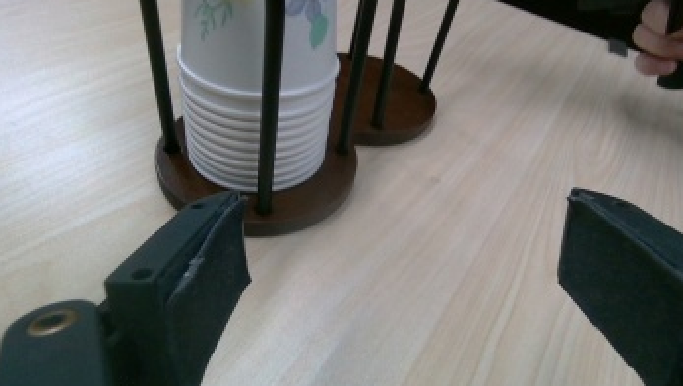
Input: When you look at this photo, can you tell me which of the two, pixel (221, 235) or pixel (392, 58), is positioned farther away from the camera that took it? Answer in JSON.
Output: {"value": "pixel (392, 58)"}
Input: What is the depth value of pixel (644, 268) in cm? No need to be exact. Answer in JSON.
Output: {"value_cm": 7}
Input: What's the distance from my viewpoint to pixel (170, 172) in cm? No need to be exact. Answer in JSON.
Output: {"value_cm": 21}
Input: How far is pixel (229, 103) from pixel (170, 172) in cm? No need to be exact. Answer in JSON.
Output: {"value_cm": 6}
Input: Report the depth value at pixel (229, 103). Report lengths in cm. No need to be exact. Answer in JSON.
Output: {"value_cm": 18}
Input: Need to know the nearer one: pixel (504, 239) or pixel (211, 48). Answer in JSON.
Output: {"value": "pixel (211, 48)"}
